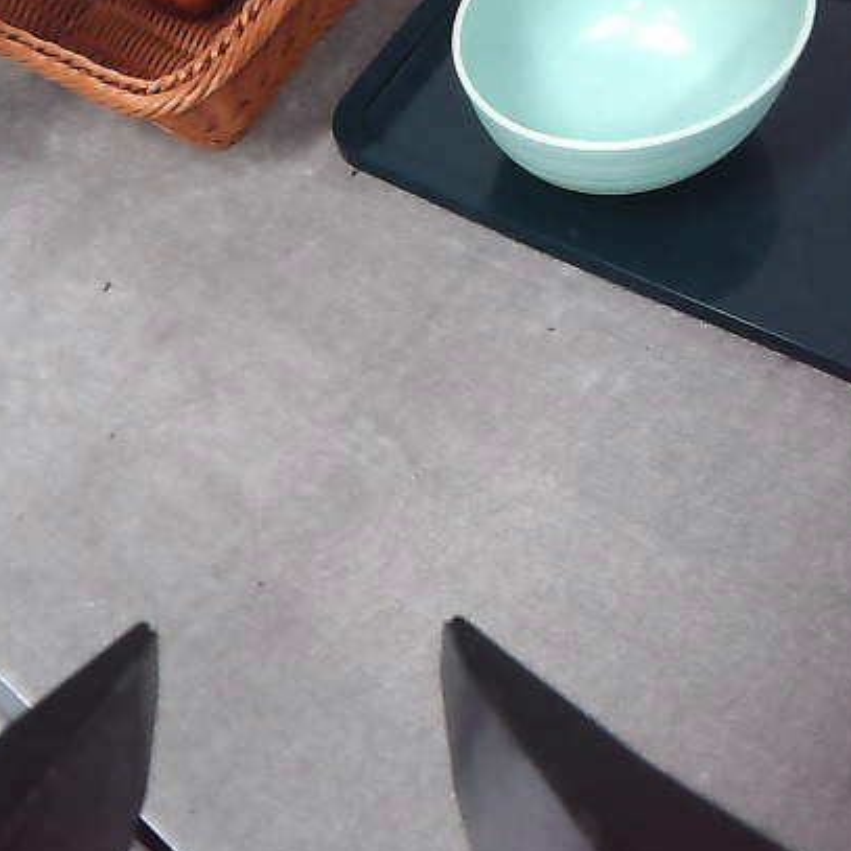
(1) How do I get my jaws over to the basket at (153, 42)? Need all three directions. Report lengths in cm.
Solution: left: 7, up: 8, forward: 41
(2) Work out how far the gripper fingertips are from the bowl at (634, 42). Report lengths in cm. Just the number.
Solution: 35
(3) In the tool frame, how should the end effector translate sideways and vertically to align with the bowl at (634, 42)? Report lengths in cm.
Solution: right: 14, up: 8
